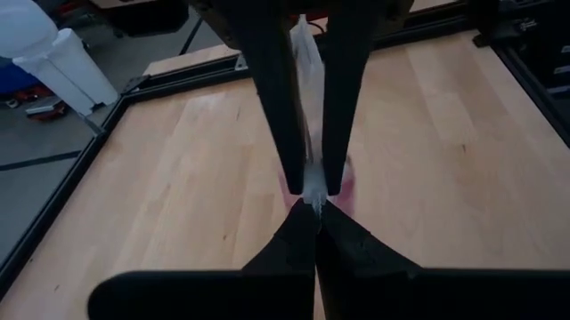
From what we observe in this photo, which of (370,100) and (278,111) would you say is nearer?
(278,111)

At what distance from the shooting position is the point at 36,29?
1.909m

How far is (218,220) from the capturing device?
380 mm

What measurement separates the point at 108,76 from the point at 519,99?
326.7 cm

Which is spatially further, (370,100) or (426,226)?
(370,100)

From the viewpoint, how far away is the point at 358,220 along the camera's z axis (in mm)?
326

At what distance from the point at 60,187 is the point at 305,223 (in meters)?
0.592

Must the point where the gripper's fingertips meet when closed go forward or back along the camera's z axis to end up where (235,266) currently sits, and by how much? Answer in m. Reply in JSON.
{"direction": "forward", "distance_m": 0.222}

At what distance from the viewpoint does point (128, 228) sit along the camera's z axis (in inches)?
16.40

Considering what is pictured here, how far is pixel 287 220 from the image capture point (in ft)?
0.275

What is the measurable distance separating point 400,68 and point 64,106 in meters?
3.040

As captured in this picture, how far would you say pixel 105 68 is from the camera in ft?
9.677

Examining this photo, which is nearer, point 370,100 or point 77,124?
point 370,100

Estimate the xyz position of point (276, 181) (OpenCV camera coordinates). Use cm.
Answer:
(-1.4, 2.6, 39.7)

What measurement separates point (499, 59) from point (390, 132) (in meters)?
0.212

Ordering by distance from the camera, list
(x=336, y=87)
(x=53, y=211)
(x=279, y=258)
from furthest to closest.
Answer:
(x=53, y=211), (x=336, y=87), (x=279, y=258)

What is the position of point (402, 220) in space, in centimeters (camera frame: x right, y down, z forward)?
(12.5, 6.2, 31.2)

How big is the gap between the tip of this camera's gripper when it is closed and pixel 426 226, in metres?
0.239

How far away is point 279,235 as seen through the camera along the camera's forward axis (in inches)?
2.92

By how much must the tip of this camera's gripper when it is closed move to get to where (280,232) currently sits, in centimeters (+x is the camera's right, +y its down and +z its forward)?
(-1.2, -0.1, -3.4)

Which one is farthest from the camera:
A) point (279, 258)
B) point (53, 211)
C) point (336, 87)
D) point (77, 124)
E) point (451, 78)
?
point (77, 124)

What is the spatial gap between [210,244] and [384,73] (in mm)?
379

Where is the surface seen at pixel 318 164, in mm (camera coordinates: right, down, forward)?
(11, 1, 100)

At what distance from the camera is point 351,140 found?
0.405 m

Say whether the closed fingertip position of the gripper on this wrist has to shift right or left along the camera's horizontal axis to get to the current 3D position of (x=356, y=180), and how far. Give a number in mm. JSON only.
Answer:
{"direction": "right", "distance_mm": 77}

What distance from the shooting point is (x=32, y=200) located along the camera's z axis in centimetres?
187.9

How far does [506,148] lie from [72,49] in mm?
2742
